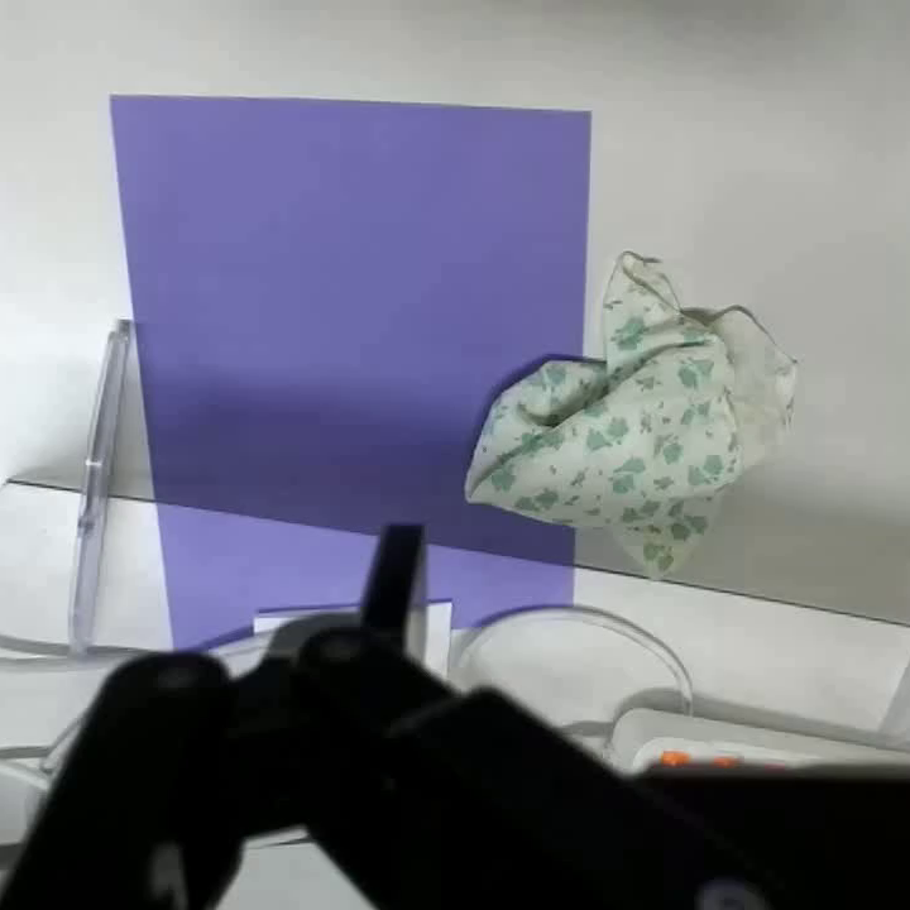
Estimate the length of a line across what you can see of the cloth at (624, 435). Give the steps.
Physical size ≈ 17.1 cm
Edges: (557, 523), (721, 311)
Size in pixels = √((721 − 557)² + (523 − 311)²) = 268 px
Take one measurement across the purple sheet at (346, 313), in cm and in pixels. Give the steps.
Physical size ≈ 28.3 cm
Edges: (341, 581), (351, 102)
Size in pixels = √((351 − 341)² + (581 − 102)²) = 479 px
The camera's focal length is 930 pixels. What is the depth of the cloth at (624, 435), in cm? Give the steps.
Distance from the camera = focal length × physical size / size in pixels = 930 × 17.1 / 268 = 59.3 cm
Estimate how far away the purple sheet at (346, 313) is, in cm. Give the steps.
Distance from the camera = focal length × physical size / size in pixels = 930 × 28.3 / 479 = 54.9 cm
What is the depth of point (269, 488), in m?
0.556
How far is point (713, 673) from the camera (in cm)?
68.2
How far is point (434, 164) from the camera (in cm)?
51.9
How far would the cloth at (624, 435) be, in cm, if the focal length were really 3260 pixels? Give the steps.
Distance from the camera = focal length × physical size / size in pixels = 3260 × 17.1 / 268 = 208.0 cm
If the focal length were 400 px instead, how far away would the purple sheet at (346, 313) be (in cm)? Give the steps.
Distance from the camera = focal length × physical size / size in pixels = 400 × 28.3 / 479 = 23.6 cm
